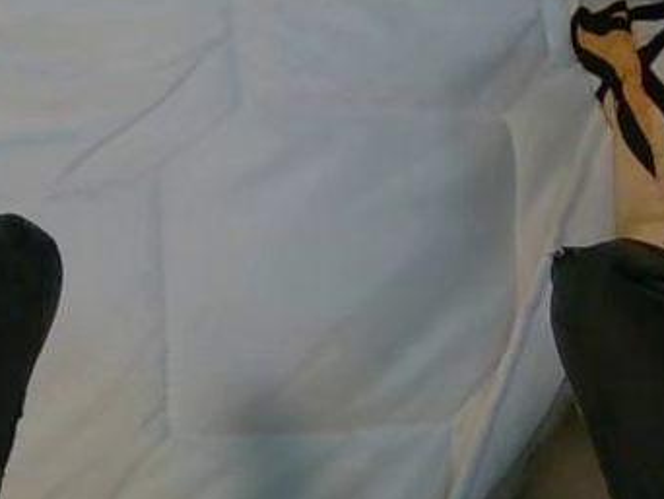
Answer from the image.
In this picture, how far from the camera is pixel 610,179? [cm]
Pixel 610,179 sits about 25.6 cm away.
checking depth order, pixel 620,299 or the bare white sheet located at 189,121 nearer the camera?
Pixel 620,299 is in front.
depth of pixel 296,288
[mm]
It's about 230 mm away.
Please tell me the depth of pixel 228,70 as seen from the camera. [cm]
Close to 25.6 cm.
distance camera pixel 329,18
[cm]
About 26.1 cm from the camera.
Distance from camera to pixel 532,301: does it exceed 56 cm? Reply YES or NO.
NO
